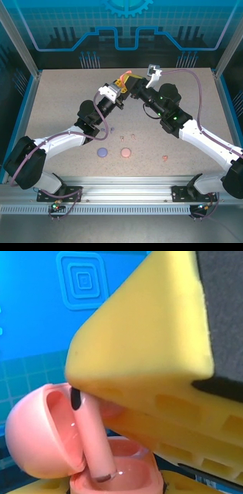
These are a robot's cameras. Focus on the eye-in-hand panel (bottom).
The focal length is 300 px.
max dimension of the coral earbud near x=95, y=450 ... 2.1cm
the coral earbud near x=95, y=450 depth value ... 6.7cm
